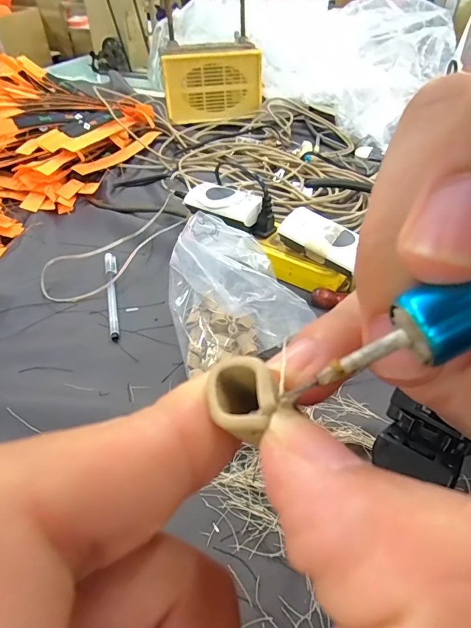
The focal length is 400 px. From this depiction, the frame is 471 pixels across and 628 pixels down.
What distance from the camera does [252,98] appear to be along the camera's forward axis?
778 millimetres

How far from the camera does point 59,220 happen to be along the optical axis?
56.2 centimetres

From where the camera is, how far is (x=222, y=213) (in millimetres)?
454

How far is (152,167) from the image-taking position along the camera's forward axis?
673 mm

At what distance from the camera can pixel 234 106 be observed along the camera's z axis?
0.781 m

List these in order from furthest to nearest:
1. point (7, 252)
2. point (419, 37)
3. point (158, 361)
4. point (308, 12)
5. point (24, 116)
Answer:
point (308, 12)
point (419, 37)
point (24, 116)
point (7, 252)
point (158, 361)

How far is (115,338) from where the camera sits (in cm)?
38.6

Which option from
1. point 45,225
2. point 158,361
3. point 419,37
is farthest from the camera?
point 419,37

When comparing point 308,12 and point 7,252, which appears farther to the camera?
point 308,12

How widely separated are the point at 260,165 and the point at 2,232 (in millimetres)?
387

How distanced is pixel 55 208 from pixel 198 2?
596 mm

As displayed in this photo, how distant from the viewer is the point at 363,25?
79.5cm

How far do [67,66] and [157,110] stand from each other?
818 mm

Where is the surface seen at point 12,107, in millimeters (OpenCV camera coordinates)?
(-326, -302, 606)

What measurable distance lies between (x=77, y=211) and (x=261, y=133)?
364 mm

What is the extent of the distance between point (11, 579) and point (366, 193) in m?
0.583

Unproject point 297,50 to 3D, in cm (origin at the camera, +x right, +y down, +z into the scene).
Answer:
(14.2, -60.0, 93.1)

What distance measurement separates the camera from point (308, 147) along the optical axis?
0.689 m

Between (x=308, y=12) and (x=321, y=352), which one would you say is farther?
(x=308, y=12)

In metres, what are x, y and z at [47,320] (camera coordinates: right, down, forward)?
(-0.190, 0.007, 0.412)

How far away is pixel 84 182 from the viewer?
0.603 metres

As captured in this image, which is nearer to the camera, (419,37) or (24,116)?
(24,116)

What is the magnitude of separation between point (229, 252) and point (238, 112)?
22.07 inches
